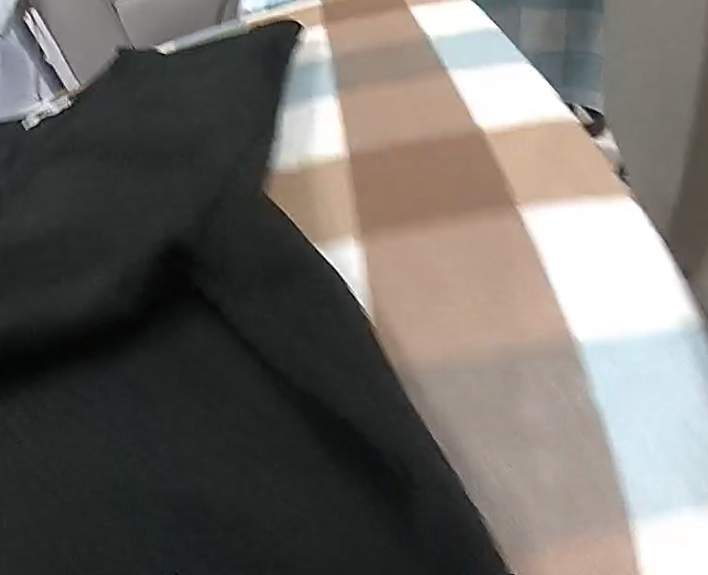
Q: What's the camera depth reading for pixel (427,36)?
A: 400 millimeters.
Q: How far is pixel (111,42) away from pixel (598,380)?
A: 1899 millimeters.
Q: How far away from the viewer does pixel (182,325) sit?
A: 221 millimeters.
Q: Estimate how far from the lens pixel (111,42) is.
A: 1629 millimeters.
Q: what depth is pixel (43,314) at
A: 221 millimeters.
